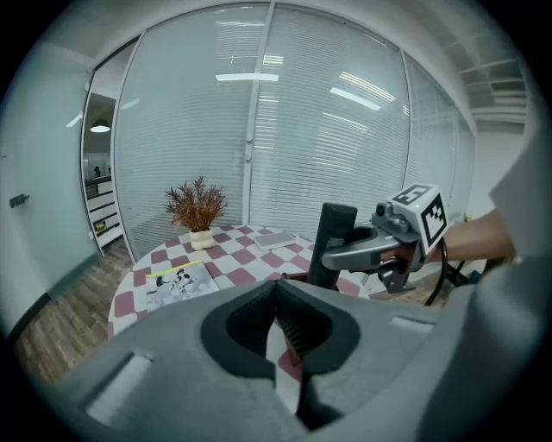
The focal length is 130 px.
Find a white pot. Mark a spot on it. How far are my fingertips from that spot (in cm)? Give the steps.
Where the fingertips would meet: pixel (284, 279), depth ≈ 11.0 cm
White pot: pixel (201, 239), depth ≈ 45.7 cm
Forward = object depth - fingertip depth = 45.7 - 11.0 = 34.7 cm
Right of the fingertips ≈ -29.4 cm
Down from the fingertips ≈ 2.4 cm
Total distance = √(forward² + right² + down²) = √(34.7² + (-29.4)² + 2.4²) = 45.5 cm
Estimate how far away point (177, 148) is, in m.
0.572
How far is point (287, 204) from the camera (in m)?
0.730
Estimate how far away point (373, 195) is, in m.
0.745
